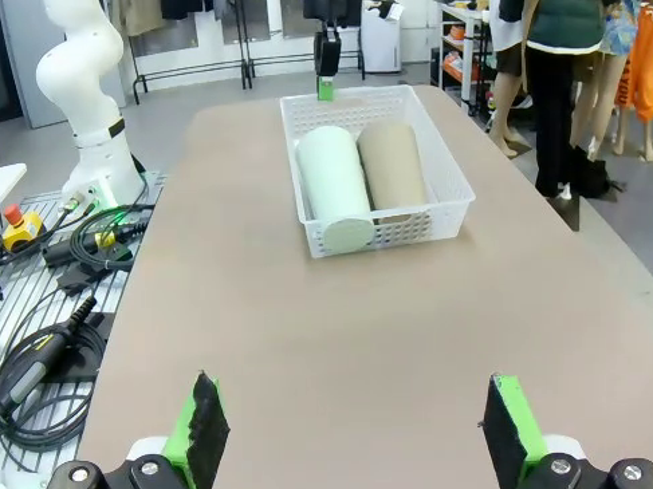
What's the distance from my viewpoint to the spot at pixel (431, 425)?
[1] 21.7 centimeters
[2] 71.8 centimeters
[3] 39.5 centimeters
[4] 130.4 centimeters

[3]

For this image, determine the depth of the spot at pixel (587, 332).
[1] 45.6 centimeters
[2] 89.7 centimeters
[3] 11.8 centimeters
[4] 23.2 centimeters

[1]

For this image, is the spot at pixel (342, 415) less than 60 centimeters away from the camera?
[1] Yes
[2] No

[1]

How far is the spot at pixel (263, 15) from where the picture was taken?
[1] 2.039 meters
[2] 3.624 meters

[2]

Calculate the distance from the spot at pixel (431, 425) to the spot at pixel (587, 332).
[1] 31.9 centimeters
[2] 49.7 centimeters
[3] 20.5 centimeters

[3]

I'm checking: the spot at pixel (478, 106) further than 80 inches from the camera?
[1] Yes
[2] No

[1]

